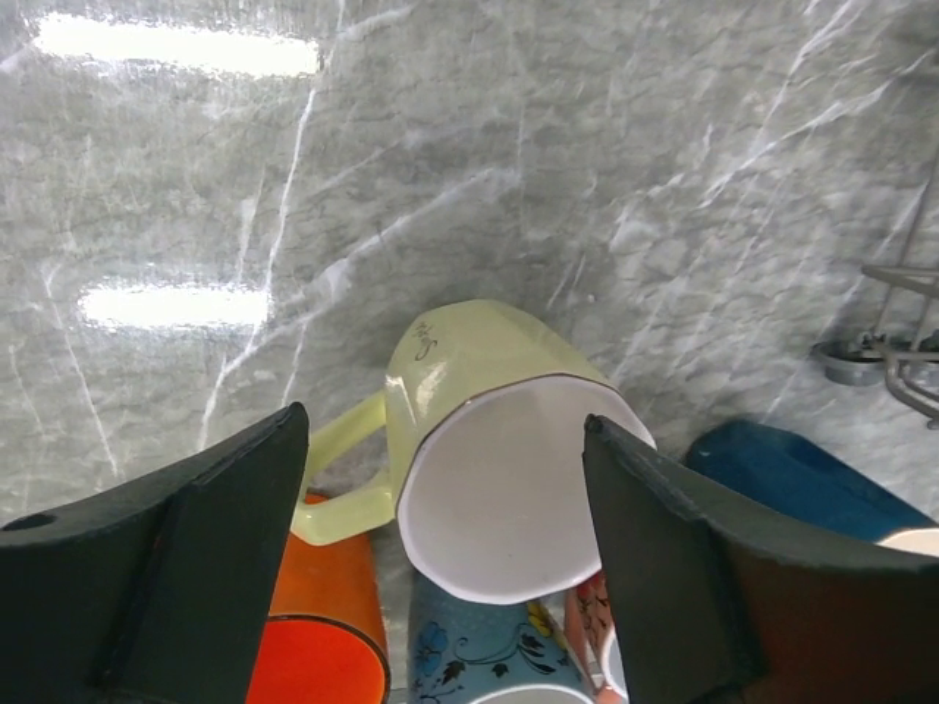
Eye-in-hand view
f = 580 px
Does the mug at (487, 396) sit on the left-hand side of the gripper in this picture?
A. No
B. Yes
A.
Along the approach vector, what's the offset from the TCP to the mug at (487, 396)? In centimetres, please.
1.1 centimetres
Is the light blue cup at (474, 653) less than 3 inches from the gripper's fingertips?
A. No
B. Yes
A.
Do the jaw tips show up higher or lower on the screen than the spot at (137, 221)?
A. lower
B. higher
A.
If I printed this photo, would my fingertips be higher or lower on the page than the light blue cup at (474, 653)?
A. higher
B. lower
A.
